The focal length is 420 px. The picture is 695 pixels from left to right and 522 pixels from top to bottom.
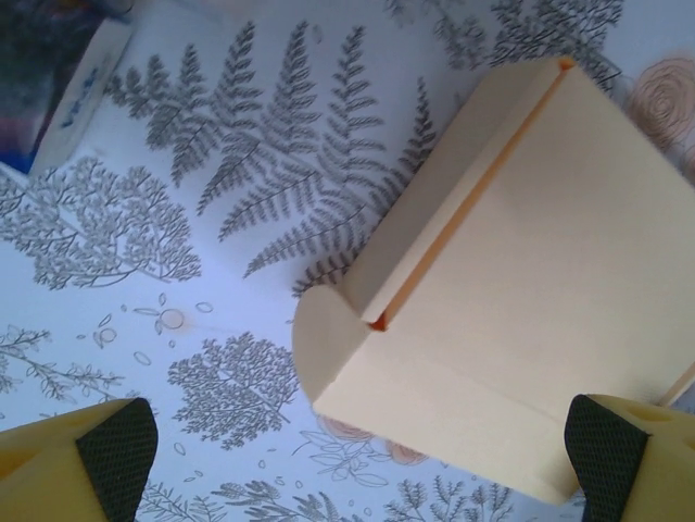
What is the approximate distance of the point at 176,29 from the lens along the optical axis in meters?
0.137

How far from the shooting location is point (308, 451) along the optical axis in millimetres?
212

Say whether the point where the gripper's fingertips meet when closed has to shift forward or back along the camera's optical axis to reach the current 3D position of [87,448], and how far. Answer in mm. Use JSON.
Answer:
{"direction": "back", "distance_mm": 22}

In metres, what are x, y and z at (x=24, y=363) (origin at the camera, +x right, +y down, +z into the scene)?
(-0.130, 0.041, 0.167)

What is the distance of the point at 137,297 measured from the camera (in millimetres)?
166

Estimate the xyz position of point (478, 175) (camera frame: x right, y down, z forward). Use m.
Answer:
(0.040, -0.027, 0.133)

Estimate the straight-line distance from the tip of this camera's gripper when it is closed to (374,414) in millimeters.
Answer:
66

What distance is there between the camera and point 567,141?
0.437 ft

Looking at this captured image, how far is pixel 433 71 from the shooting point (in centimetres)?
15.8

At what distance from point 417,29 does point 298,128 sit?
0.056 m

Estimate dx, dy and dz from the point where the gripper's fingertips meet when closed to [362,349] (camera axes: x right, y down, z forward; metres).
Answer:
(0.002, -0.005, 0.050)

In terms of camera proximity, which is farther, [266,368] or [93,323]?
[266,368]

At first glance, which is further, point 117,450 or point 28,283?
point 28,283

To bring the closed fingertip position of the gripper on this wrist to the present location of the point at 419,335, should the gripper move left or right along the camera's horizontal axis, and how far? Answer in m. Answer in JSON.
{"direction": "right", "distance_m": 0.022}

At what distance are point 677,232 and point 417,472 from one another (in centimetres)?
17.2

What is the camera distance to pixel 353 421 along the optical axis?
0.509 feet

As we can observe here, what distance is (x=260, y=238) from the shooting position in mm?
168

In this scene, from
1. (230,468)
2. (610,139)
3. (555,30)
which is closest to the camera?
(610,139)

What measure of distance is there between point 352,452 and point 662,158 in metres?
0.187

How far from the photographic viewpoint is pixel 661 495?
66mm

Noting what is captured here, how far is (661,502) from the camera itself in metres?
0.066

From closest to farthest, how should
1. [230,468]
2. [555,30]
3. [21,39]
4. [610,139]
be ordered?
[21,39] → [610,139] → [555,30] → [230,468]

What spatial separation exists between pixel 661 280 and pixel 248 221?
16.3 cm

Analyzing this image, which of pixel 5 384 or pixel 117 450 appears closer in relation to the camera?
pixel 117 450

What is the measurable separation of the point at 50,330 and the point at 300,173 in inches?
4.54

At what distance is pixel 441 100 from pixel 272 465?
187 millimetres

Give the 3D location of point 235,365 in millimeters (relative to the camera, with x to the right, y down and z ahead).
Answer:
(-51, 46, 186)
